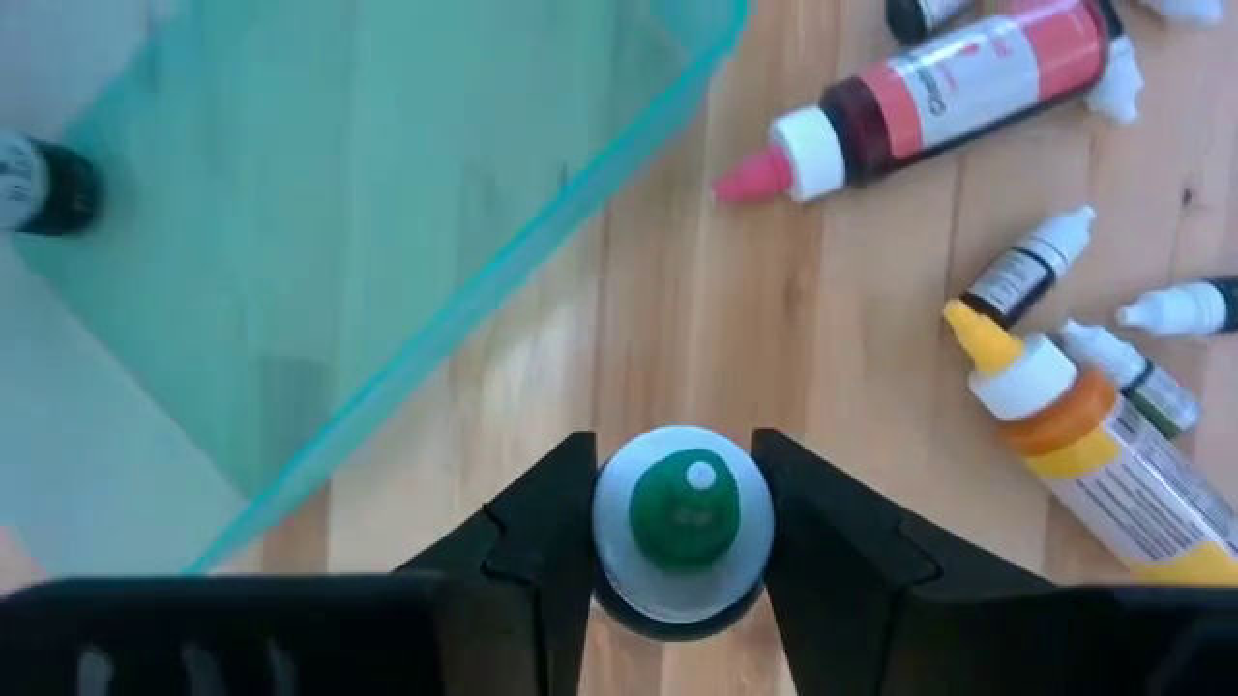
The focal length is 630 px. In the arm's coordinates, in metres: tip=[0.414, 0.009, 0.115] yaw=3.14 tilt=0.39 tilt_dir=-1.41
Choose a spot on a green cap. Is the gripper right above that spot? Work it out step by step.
Green cap: pixel (685, 493)
Where the gripper would land: (680, 462)
Error right in the picture ≈ 0.000 m
Error up in the picture ≈ 0.000 m
Picture right, in the arm's axes = (cos(yaw), sin(yaw)) = (cos(3.14), sin(3.14)) = (-1.000, 0.002)
Picture up, in the arm's axes = (-sin(yaw), cos(yaw)) = (-0.002, -1.000)
Move = error right * picture right + error up * picture up = 0.000 * (-1.000, 0.002) + 0.000 * (-0.002, -1.000) = (0.000, 0.000) m
Goal = tip + move = (0.414, 0.009) + (0.000, 0.000) = (0.414, 0.009) m
Length of the move = sqrt(0.000^2 + 0.000^2) = 0.000 m
Lined up (within 0.02 m)? 0.000 < 0.02, so yes
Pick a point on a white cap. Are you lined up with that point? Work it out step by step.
White cap: pixel (801, 132)
Where the gripper would land: (680, 462)
Error right in the picture ≈ 0.040 m
Error up in the picture ≈ 0.090 m
Picture right, in the arm's axes = (cos(yaw), sin(yaw)) = (cos(3.14), sin(3.14)) = (-1.000, 0.002)
Picture up, in the arm's axes = (-sin(yaw), cos(yaw)) = (-0.002, -1.000)
Move = error right * picture right + error up * picture up = 0.040 * (-1.000, 0.002) + 0.090 * (-0.002, -1.000) = (-0.040, -0.090) m
Goal = tip + move = (0.414, 0.009) + (-0.040, -0.090) = (0.374, -0.081) m
Length of the move = sqrt((-0.040)^2 + (-0.090)^2) = 0.098 m
Lined up (within 0.02 m)? 0.098 >= 0.02, so no
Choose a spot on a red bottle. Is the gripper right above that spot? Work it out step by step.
Red bottle: pixel (1008, 66)
Where the gripper would land: (680, 462)
Error right in the picture ≈ 0.100 m
Error up in the picture ≈ 0.105 m
Picture right, in the arm's axes = (cos(yaw), sin(yaw)) = (cos(3.14), sin(3.14)) = (-1.000, 0.002)
Picture up, in the arm's axes = (-sin(yaw), cos(yaw)) = (-0.002, -1.000)
Move = error right * picture right + error up * picture up = 0.100 * (-1.000, 0.002) + 0.105 * (-0.002, -1.000) = (-0.100, -0.105) m
Goal = tip + move = (0.414, 0.009) + (-0.100, -0.105) = (0.314, -0.096) m
Length of the move = sqrt((-0.100)^2 + (-0.105)^2) = 0.145 m
Lined up (within 0.02 m)? 0.145 >= 0.02, so no
